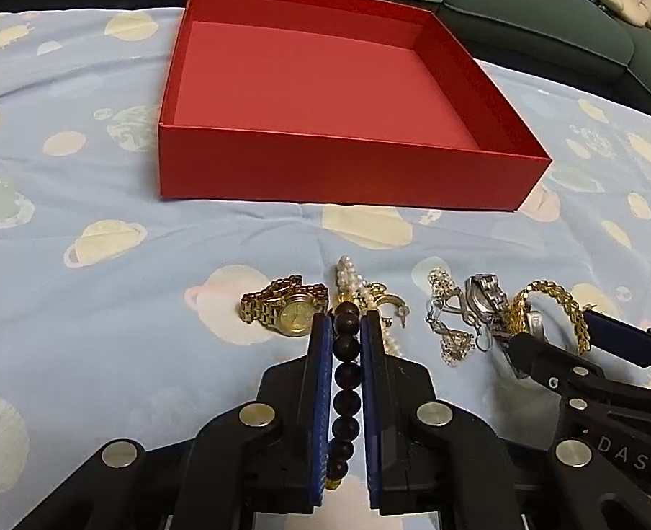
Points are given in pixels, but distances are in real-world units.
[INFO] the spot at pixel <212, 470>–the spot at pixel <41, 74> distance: 0.33m
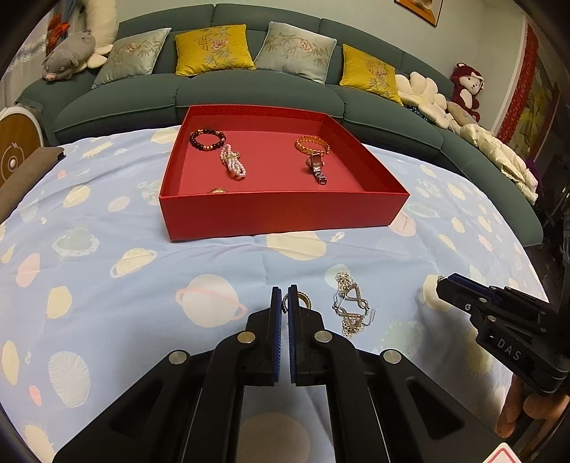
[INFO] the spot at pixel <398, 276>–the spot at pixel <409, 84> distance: 1.64m
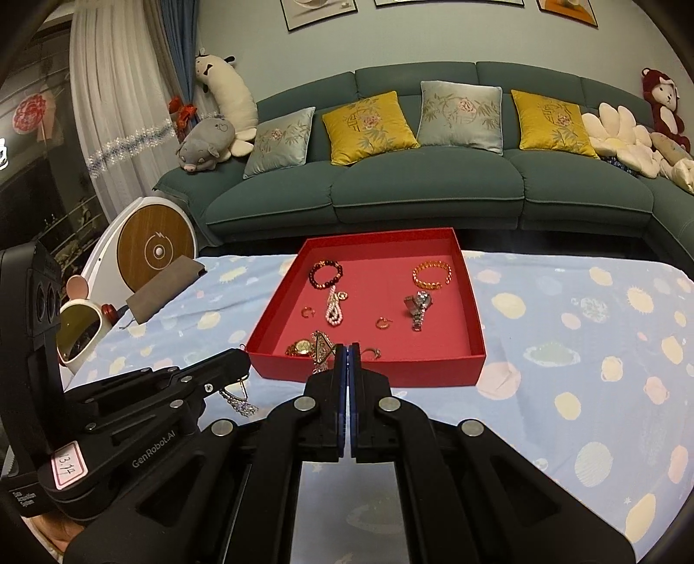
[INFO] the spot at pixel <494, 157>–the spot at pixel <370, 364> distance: 0.99m
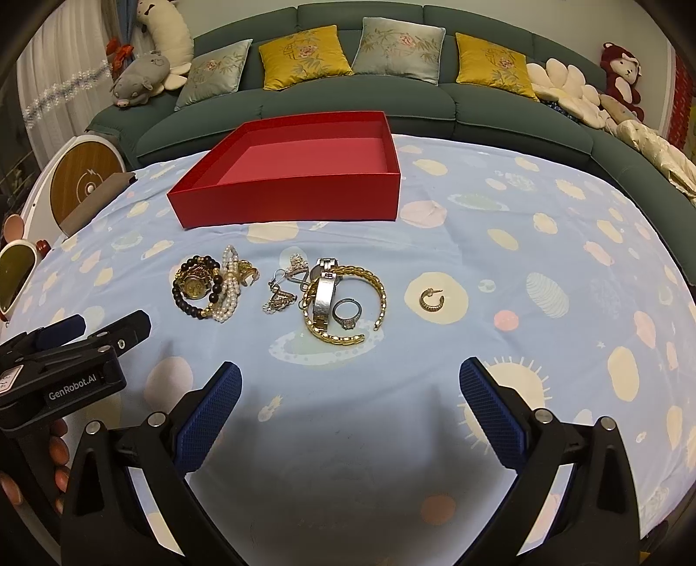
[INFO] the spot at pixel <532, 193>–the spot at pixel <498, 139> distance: 0.69m
